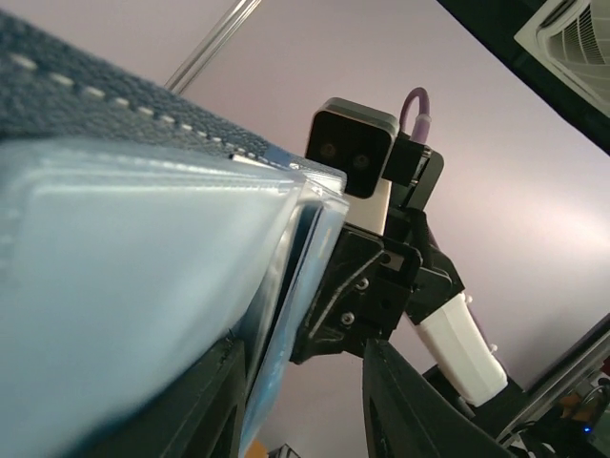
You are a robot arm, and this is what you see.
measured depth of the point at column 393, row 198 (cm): 28.1
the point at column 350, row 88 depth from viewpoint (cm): 77.9
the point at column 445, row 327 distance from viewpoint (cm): 34.0
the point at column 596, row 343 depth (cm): 73.1
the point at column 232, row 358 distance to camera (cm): 8.2
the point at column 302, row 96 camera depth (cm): 79.1
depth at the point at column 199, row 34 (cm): 77.9
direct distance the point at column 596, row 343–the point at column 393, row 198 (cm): 72.9
